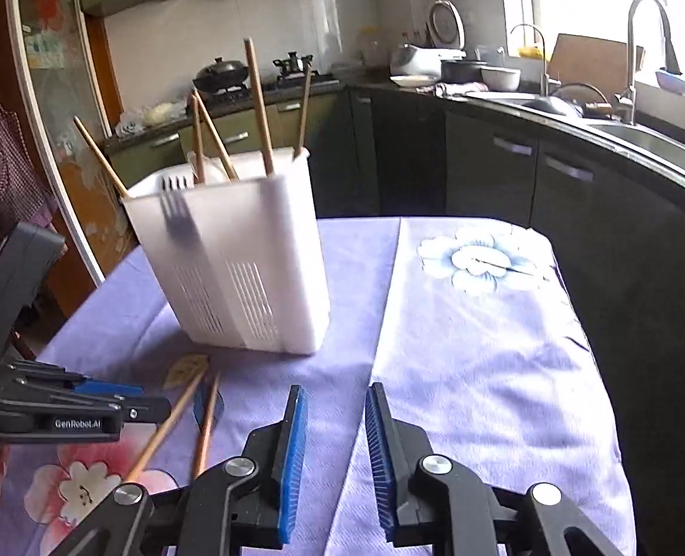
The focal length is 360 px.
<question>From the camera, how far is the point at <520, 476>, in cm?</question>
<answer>18.7 centimeters</answer>
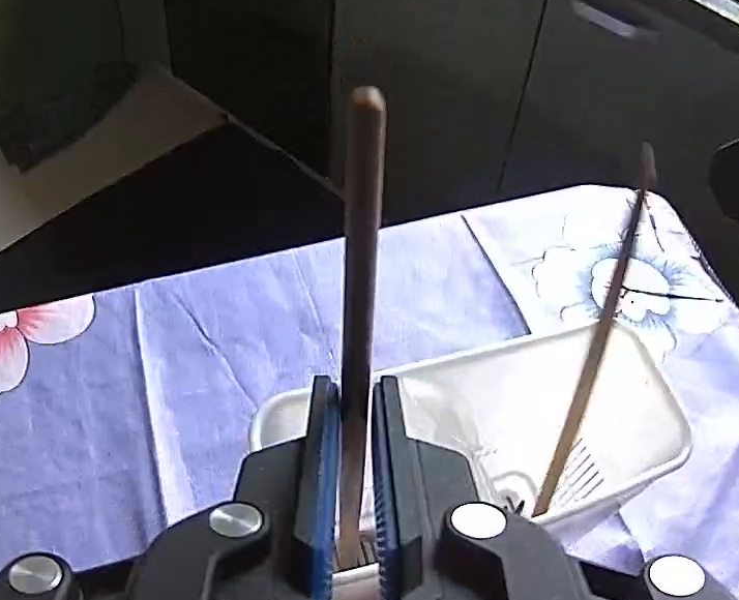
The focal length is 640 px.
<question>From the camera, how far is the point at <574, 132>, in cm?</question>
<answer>87.2 centimeters</answer>
